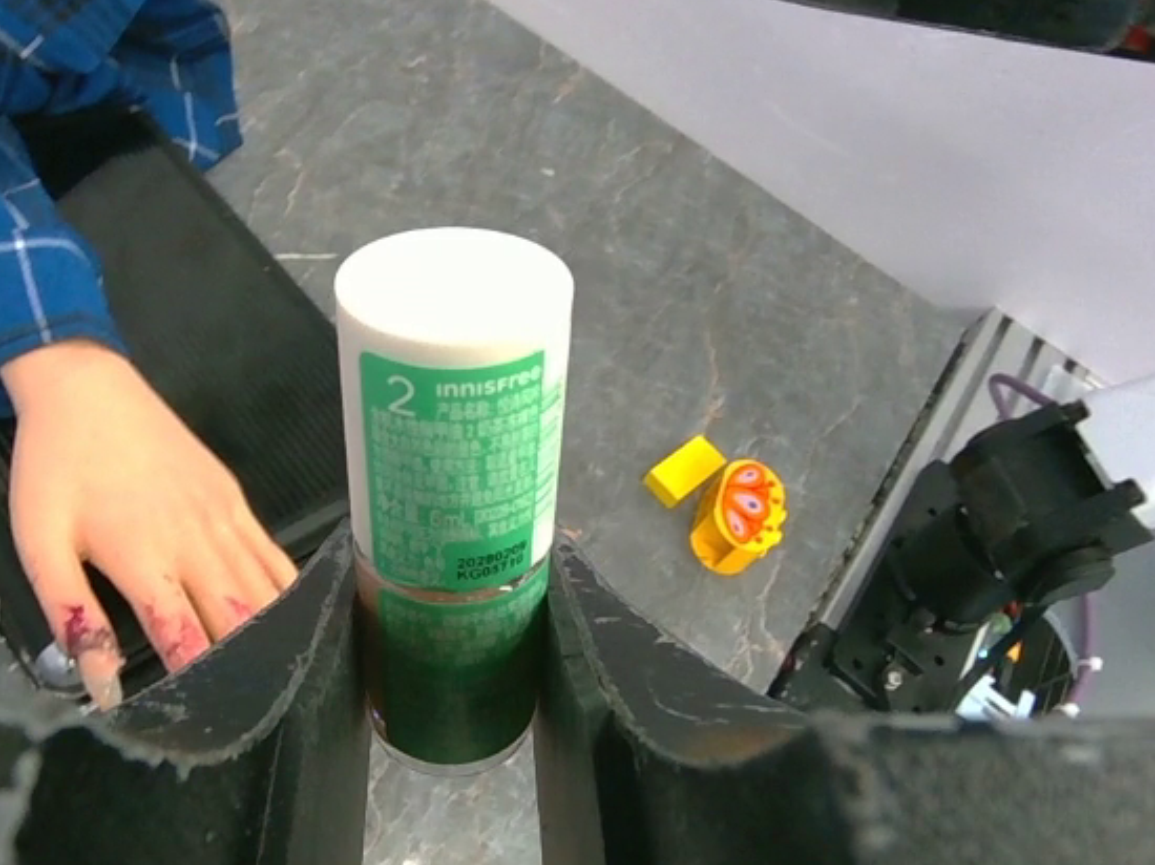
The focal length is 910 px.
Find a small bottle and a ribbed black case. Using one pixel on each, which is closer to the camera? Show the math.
Small bottle: at (450, 292), depth: about 8.6 cm
Ribbed black case: at (227, 334), depth: about 45.3 cm
Comparison: 8.6 < 45.3
Answer: small bottle
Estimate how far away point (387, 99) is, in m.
0.70
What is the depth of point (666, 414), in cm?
58.8
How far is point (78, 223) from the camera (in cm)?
46.8
